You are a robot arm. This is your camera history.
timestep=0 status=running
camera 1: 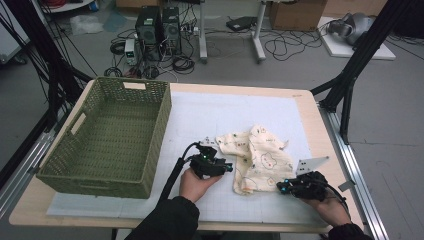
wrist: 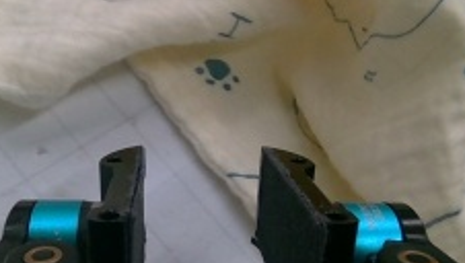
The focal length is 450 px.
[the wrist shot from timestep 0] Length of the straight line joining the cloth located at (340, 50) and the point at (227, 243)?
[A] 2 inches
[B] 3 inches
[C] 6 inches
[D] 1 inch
B
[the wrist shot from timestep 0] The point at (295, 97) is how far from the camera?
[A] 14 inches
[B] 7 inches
B
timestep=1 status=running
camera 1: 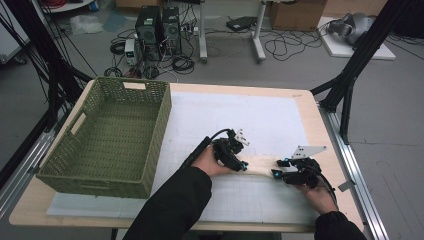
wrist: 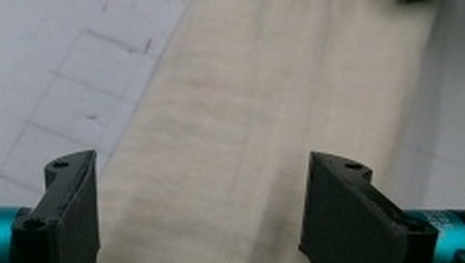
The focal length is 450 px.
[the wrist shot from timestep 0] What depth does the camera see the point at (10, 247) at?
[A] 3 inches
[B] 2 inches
A
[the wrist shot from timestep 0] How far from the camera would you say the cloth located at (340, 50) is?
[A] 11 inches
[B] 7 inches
B
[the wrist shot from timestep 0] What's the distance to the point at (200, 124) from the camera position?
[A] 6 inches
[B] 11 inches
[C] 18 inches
A
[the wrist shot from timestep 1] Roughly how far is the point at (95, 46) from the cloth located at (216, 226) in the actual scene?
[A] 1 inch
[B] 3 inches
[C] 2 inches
B
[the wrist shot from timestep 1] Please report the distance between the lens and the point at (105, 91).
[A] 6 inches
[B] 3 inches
A
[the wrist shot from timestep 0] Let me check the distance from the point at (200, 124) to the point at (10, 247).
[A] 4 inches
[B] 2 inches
A
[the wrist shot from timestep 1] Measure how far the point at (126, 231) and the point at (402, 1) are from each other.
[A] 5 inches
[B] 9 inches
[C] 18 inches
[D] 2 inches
A
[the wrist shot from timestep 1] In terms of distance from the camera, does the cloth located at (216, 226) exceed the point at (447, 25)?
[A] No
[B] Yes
A
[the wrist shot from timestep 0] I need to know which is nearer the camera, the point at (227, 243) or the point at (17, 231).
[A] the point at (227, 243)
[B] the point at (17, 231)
B
